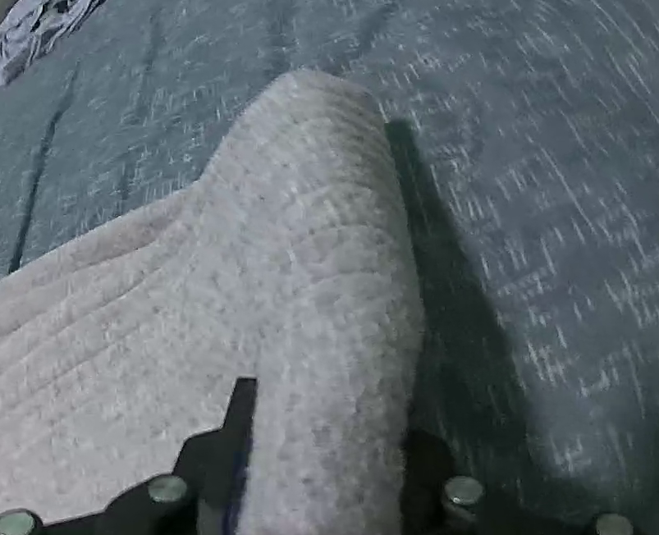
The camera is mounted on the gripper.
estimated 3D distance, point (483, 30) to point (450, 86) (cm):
4.0
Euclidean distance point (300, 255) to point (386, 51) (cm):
15.0
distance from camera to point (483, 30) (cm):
20.5
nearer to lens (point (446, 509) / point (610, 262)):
point (446, 509)
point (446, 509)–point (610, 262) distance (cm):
9.2
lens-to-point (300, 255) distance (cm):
12.1
